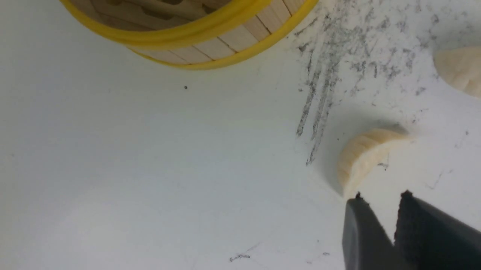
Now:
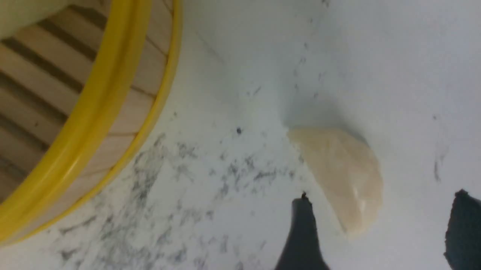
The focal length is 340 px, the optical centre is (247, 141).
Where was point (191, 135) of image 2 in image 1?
out of view
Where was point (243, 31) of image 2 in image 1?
out of view
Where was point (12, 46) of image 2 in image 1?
out of view
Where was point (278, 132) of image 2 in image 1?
out of view
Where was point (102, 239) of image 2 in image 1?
[324, 32]
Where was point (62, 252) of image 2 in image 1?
[298, 48]
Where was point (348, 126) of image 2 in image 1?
out of view
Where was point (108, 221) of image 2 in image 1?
[325, 19]
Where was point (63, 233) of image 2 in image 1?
[296, 36]
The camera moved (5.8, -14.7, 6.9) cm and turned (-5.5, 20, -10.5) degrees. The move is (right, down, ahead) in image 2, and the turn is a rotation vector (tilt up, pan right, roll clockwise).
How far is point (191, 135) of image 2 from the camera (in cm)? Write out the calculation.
In image 1: out of view, so can't triangulate
Depth: about 17.5 cm
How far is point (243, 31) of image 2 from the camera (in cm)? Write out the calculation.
In image 1: out of view, so can't triangulate
Depth: about 17.8 cm
